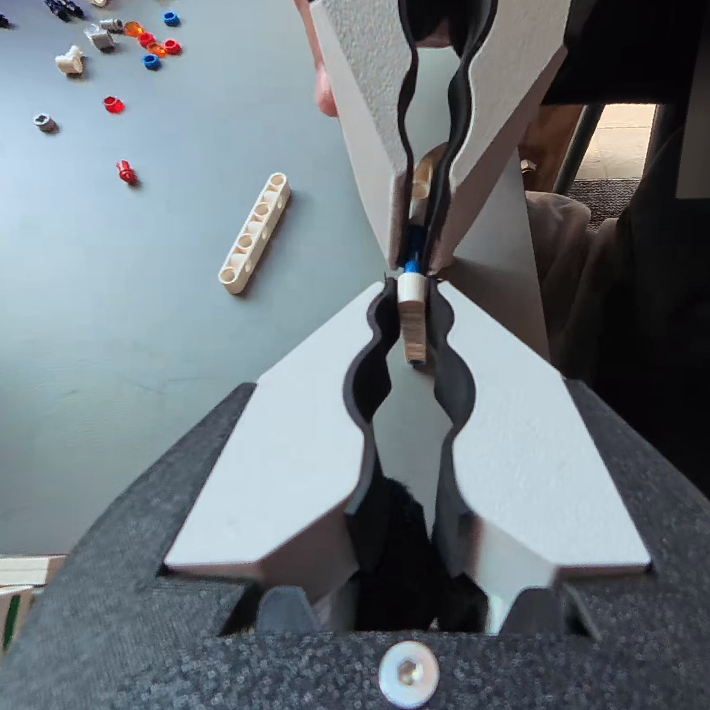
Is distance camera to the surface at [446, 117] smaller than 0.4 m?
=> Yes.
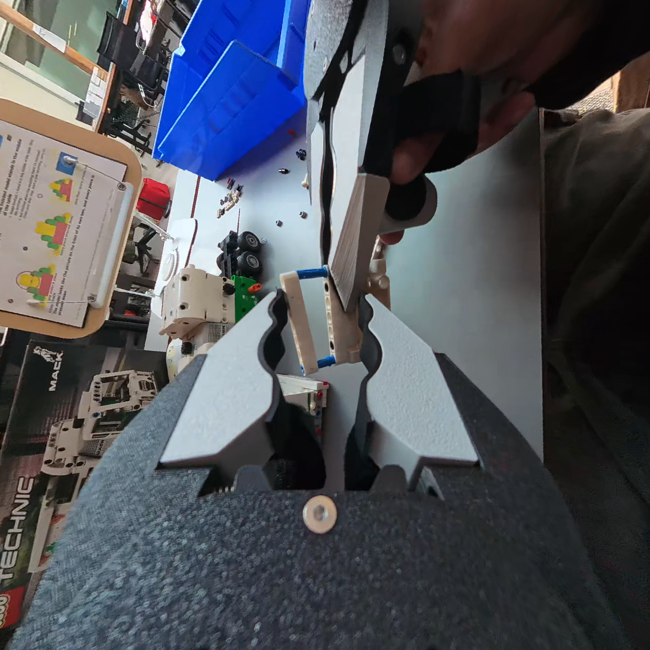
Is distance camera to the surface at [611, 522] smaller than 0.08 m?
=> No.
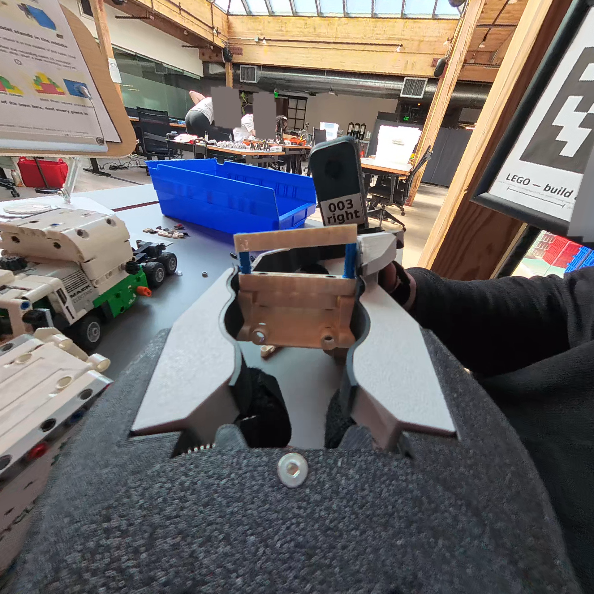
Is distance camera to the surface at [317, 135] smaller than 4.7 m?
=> Yes.
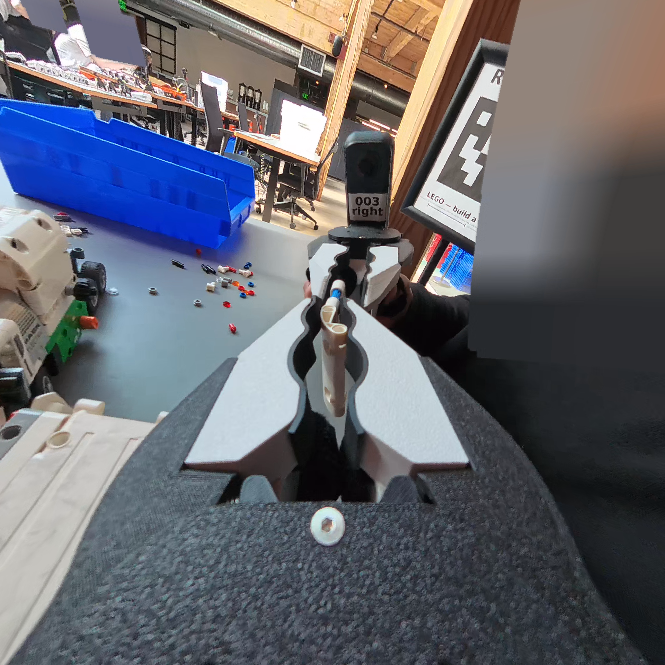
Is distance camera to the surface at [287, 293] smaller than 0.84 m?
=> Yes.
